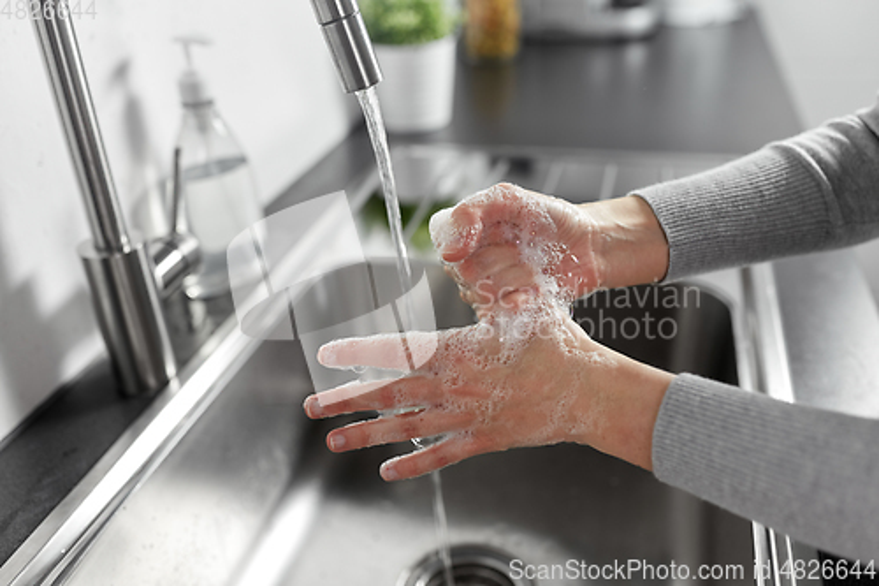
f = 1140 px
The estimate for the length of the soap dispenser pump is 21 cm.
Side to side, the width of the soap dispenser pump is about 6 cm.
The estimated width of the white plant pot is 9 cm.
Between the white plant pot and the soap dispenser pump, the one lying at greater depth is the white plant pot.
